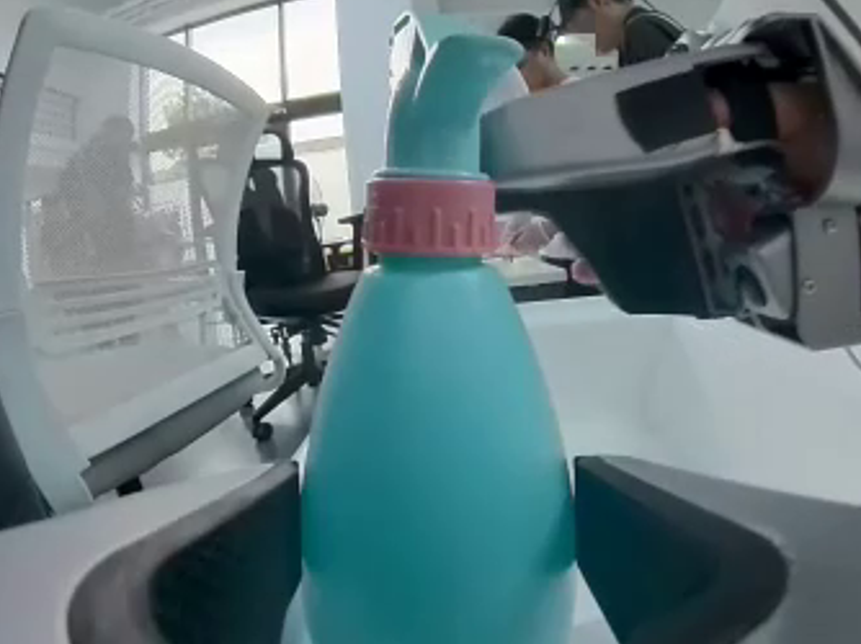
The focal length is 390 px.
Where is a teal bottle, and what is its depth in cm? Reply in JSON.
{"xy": [439, 511], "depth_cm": 8.1}
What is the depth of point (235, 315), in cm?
67.5
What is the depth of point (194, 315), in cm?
57.5
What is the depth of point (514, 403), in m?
0.091
